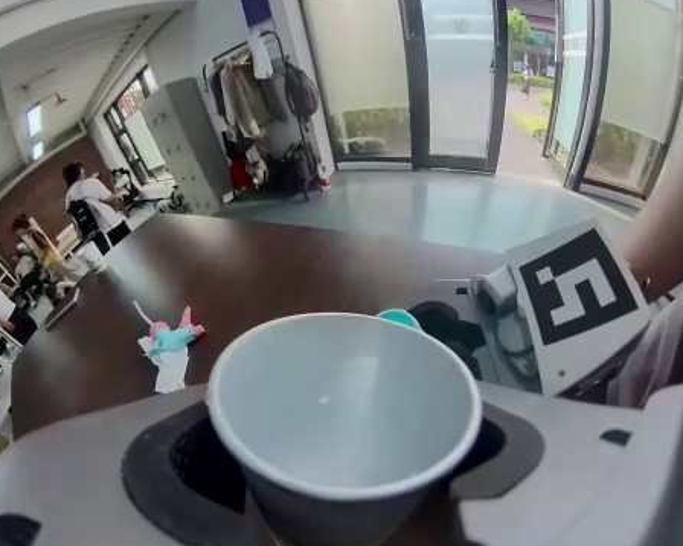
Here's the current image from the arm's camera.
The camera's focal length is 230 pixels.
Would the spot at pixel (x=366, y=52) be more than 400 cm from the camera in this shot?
no
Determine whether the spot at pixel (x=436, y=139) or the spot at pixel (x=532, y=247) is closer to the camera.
the spot at pixel (x=532, y=247)
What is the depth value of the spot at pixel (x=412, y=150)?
about 205 cm
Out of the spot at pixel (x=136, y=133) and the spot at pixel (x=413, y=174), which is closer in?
the spot at pixel (x=413, y=174)
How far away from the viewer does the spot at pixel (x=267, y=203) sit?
about 213 cm
